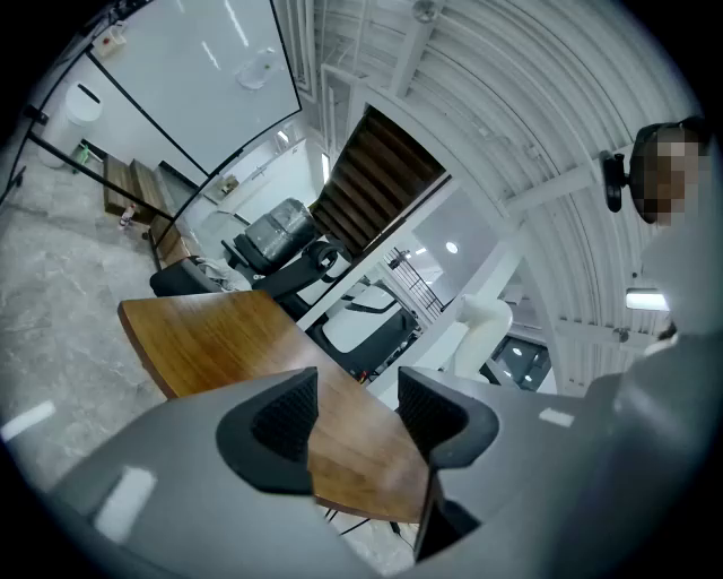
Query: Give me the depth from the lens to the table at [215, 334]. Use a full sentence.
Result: Along the camera's viewing axis, the table at [215, 334] is 0.27 meters out.
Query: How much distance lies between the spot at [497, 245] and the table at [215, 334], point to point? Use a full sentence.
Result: The real-world distance between the spot at [497, 245] and the table at [215, 334] is approximately 2.26 meters.
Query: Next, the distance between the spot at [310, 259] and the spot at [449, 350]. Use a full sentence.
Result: In the real scene, the spot at [310, 259] and the spot at [449, 350] are separated by 1.23 meters, point to point.
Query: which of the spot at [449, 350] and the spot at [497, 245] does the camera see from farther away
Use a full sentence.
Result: Between the spot at [449, 350] and the spot at [497, 245], the greater distance from the camera belongs to the spot at [497, 245].
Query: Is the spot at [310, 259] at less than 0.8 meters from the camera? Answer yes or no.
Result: No.
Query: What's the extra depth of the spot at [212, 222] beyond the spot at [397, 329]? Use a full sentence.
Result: The range offset of the spot at [212, 222] beyond the spot at [397, 329] is 0.61 meters.
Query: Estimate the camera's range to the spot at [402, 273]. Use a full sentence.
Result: The range from the camera to the spot at [402, 273] is 6.89 meters.
